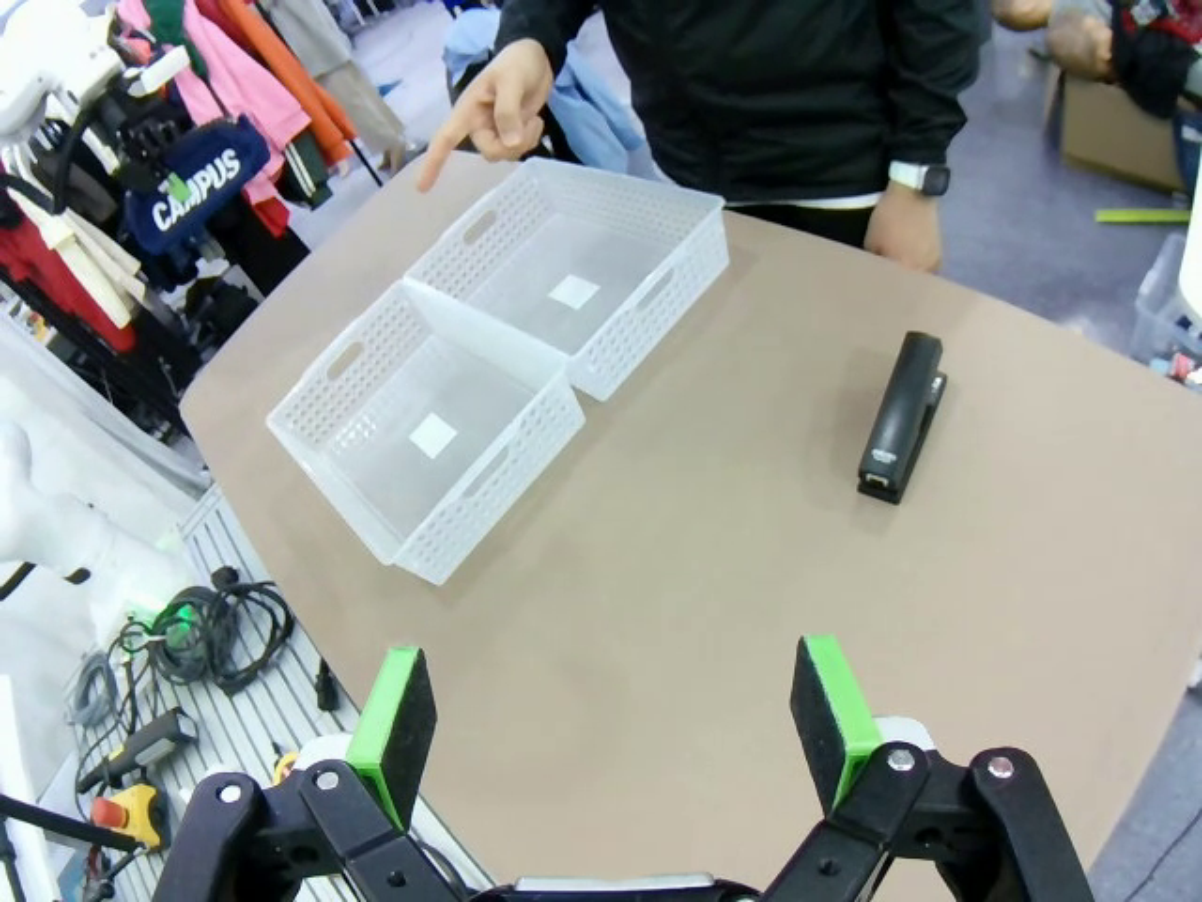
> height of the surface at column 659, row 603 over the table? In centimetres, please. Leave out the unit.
0.0
